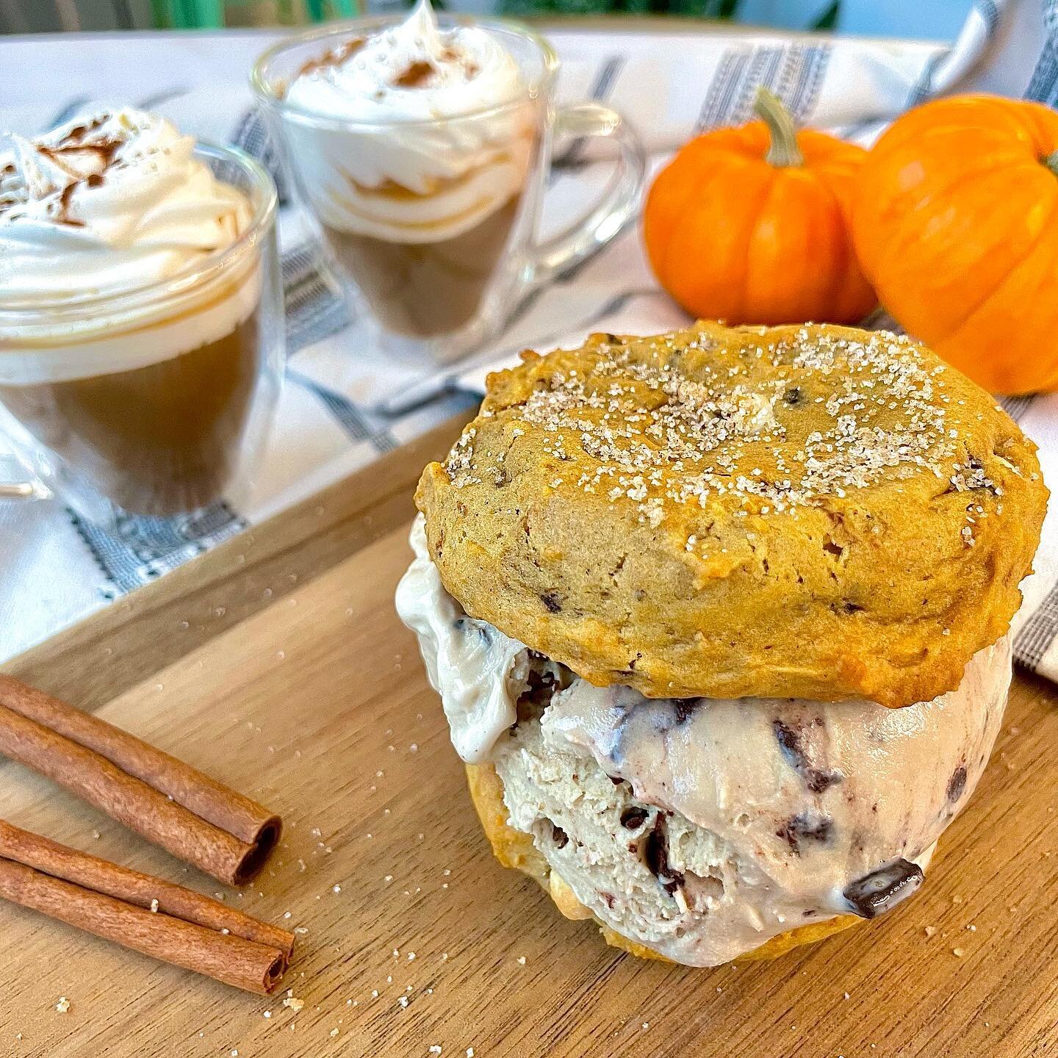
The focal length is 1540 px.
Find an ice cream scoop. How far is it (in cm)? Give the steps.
Location: (706, 784)
Endpoints: (452, 733), (943, 831)
Size in pixels = sqrt((943 - 452)^2 + (831 - 733)^2) = 501 px
True size: about 7.2 cm
Distance from the camera = focal length * true size / size in pixels = 1540 * 7.2 / 501 = 22.1 cm
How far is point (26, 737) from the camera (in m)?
0.264
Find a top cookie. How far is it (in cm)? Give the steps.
Location: (742, 513)
Endpoints: (416, 497), (1038, 526)
Size in pixels = sqrt((1038 - 416)^2 + (526 - 497)^2) = 623 px
True size: about 8.7 cm
Distance from the camera = focal length * true size / size in pixels = 1540 * 8.7 / 623 = 21.5 cm
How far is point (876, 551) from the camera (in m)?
0.207
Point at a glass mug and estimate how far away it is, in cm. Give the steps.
Location: (400, 216)
Endpoints: (273, 134), (613, 235)
Size in pixels = sqrt((613 - 273)^2 + (235 - 134)^2) = 355 px
True size: about 8.5 cm
Distance from the camera = focal length * true size / size in pixels = 1540 * 8.5 / 355 = 36.9 cm
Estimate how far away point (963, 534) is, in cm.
21.1
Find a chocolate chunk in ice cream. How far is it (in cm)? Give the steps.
Location: (661, 857)
Endpoints: (654, 818), (671, 895)
Size in pixels = sqrt((671 - 654)^2 + (895 - 818)^2) = 79 px
True size: about 1.1 cm
Distance from the camera = focal length * true size / size in pixels = 1540 * 1.1 / 79 = 21.4 cm
